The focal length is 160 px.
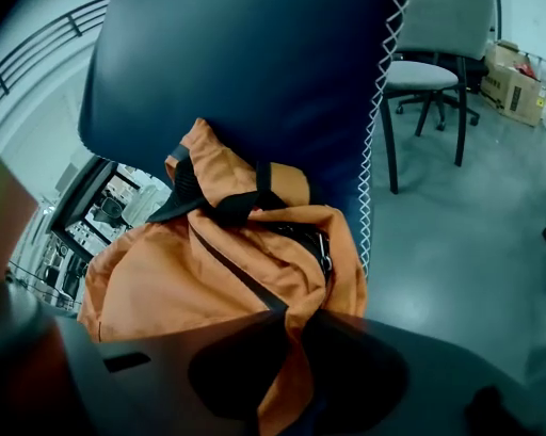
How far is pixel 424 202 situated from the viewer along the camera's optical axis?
489 mm

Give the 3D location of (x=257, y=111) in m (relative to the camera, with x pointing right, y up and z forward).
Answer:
(-0.014, 0.081, 0.115)

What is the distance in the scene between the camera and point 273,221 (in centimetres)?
12.0

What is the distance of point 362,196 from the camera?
0.446 feet

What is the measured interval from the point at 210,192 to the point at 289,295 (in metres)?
0.103

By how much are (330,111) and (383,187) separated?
28.20 inches

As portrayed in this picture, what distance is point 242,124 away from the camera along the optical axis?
0.129 meters

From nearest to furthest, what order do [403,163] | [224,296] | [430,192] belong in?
[224,296]
[430,192]
[403,163]

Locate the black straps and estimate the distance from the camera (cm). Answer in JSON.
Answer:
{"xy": [228, 211], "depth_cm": 12.9}

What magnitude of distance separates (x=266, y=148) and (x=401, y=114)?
148.5 centimetres

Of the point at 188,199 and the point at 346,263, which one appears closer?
the point at 346,263

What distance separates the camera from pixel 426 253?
15.45 inches

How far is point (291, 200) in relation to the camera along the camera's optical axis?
0.399 feet

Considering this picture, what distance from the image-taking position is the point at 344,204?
141 millimetres

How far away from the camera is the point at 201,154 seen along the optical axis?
14.4cm

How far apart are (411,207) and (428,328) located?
0.461m

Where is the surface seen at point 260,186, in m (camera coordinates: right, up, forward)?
(-0.010, 0.025, 0.126)

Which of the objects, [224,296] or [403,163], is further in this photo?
[403,163]
